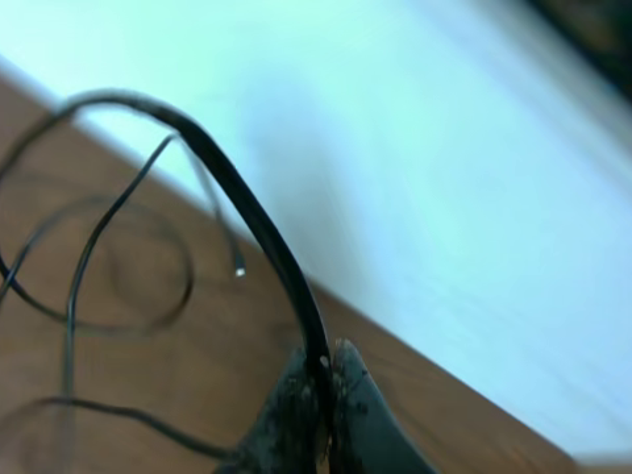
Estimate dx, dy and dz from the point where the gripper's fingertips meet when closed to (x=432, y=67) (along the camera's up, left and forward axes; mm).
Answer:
(165, -90, 234)

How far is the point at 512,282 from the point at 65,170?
1.688 ft

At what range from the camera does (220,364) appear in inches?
18.79

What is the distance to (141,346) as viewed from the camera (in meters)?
0.443

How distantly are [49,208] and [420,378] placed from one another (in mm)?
520

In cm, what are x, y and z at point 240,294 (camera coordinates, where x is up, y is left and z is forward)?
(-7.0, 9.3, 52.7)

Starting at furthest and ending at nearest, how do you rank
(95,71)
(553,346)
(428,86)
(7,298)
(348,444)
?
(553,346), (95,71), (7,298), (428,86), (348,444)

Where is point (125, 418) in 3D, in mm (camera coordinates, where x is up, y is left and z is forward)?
(-174, 182, 408)

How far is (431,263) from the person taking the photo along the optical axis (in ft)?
1.590

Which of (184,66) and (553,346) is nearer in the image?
(184,66)

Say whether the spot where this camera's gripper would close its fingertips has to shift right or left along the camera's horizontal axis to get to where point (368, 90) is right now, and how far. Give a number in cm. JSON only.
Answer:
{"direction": "right", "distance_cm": 4.4}

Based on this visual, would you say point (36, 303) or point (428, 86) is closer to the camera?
point (428, 86)

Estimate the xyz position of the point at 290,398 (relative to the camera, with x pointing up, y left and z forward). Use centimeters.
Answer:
(-2.9, 0.5, 7.6)

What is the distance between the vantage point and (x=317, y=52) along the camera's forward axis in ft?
1.149

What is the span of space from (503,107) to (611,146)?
89 millimetres

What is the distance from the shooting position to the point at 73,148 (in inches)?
19.65

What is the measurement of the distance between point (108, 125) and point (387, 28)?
349 mm

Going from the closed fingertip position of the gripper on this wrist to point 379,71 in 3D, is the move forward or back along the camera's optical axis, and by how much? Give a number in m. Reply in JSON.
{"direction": "forward", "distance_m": 0.250}

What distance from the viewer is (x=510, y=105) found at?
33.0 cm

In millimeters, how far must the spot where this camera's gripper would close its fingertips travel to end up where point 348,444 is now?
34

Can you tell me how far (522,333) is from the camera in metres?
0.521

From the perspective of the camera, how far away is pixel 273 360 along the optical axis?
51.2 cm

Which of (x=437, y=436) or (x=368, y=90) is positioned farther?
(x=437, y=436)

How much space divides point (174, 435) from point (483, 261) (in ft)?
1.194

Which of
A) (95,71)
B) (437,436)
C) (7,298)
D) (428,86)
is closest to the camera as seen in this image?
(428,86)

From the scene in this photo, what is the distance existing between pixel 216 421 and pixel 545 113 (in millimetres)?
421

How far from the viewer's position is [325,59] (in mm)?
353
